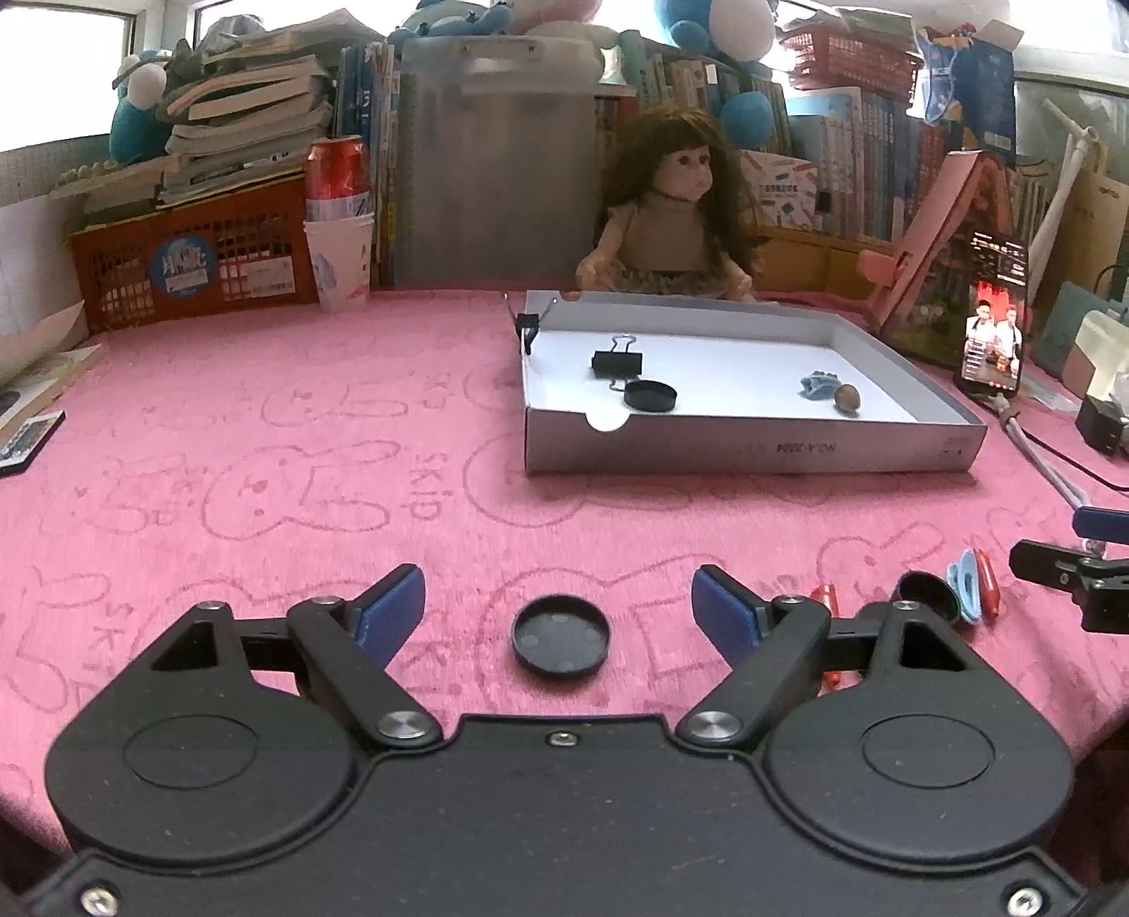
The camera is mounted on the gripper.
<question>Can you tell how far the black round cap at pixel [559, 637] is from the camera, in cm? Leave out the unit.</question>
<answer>17.3</answer>
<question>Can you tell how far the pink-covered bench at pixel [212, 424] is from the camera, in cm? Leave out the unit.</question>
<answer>29.3</answer>
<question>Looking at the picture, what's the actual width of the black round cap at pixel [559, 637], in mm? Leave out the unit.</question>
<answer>34</answer>
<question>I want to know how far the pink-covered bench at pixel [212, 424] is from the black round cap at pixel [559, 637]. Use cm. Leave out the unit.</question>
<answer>27.2</answer>
